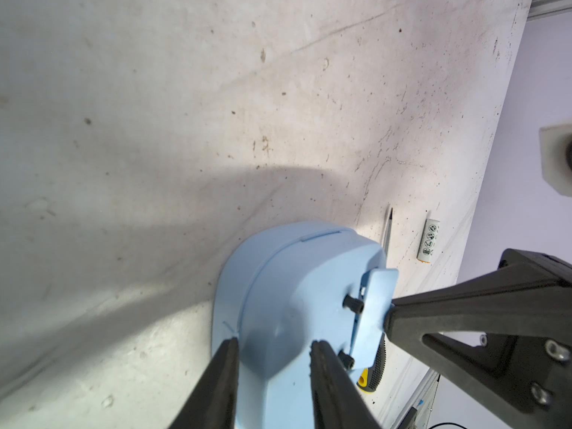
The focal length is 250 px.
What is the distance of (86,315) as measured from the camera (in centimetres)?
7.9

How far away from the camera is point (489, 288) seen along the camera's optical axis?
129 mm

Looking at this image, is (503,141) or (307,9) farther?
(503,141)

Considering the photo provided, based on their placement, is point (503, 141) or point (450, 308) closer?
point (450, 308)

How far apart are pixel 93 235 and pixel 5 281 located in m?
0.021

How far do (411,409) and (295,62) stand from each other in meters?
0.624

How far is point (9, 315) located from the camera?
0.215ft

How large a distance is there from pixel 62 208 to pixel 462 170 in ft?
1.501

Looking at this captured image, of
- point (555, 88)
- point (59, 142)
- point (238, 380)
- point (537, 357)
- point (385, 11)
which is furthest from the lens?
point (555, 88)

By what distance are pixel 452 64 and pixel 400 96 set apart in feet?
0.380

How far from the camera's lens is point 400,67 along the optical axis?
0.181 m

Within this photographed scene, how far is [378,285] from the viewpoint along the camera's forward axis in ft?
0.421

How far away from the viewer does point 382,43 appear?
15.9 centimetres

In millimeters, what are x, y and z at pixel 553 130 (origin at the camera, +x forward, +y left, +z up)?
(115, -118, 35)

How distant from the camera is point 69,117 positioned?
6.4cm

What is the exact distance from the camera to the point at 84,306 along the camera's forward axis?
7.8 cm

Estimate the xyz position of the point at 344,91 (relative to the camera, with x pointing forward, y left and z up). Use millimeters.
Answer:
(142, -32, 65)
